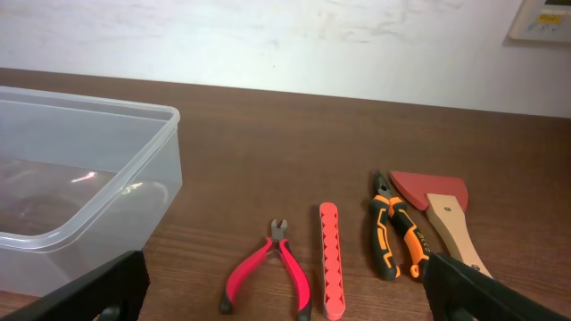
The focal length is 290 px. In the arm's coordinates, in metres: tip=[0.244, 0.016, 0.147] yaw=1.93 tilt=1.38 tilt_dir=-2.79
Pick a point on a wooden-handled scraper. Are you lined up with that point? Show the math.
Wooden-handled scraper: at (434, 193)
Going straight down, the gripper lands: below the picture
Error right in the picture: about 0.195 m
Error up in the picture: about 0.213 m
Picture right, in the arm's axes = (cos(yaw), sin(yaw)) = (cos(1.93), sin(1.93)) = (-0.352, 0.936)
Picture up, in the arm's axes = (-sin(yaw), cos(yaw)) = (-0.936, -0.352)
Move = error right * picture right + error up * picture up = 0.195 * (-0.352, 0.936) + 0.213 * (-0.936, -0.352) = (-0.268, 0.108) m
New position = tip + move = (0.244, 0.016) + (-0.268, 0.108) = (-0.024, 0.124) m
Length of the move = sqrt((-0.268)^2 + 0.108^2) = 0.289 m
Lined up (within 0.02 m)? 0.289 >= 0.02, so no
